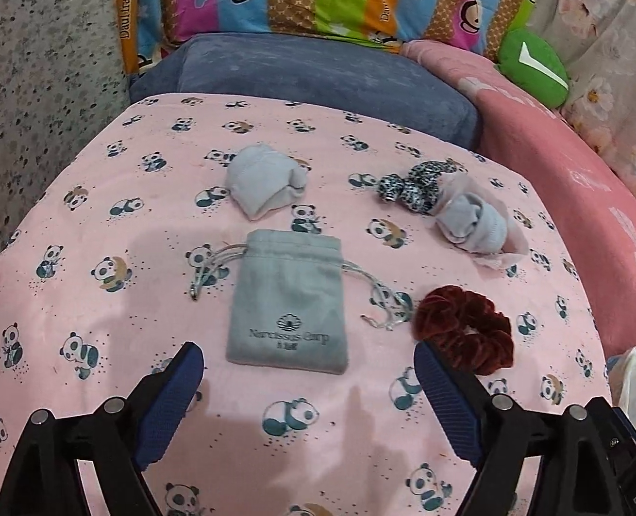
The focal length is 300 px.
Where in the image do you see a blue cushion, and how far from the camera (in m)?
(305, 75), 0.485 m

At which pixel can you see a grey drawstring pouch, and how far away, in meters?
(288,303), 0.189 meters

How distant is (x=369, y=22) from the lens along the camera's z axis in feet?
2.285

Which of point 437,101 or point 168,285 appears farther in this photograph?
point 437,101

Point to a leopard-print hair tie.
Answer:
[417, 184]

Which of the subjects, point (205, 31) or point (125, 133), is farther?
point (205, 31)

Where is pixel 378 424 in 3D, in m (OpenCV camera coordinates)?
(0.038, 0.102, 0.161)

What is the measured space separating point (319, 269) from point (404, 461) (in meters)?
0.141

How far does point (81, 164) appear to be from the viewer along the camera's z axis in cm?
25.3

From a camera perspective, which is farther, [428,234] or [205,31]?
[205,31]

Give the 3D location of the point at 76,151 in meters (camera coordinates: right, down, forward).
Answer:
(-0.511, -0.230, 0.453)

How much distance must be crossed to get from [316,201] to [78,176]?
264 millimetres

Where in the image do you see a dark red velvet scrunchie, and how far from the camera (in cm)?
(463, 330), 18.8 cm

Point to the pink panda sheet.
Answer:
[329, 453]

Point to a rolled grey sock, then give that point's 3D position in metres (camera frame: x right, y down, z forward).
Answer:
(264, 182), at (-0.041, -0.059, 0.223)

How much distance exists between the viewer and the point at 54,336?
0.475 feet

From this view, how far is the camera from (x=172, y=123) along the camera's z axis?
0.317 metres

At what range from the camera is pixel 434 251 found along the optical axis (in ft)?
0.838

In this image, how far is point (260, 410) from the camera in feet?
0.509

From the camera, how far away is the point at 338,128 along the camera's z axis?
0.356 meters

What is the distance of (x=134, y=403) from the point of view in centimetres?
6.9

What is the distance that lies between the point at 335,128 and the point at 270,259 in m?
0.233

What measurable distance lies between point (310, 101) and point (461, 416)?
53.9 cm
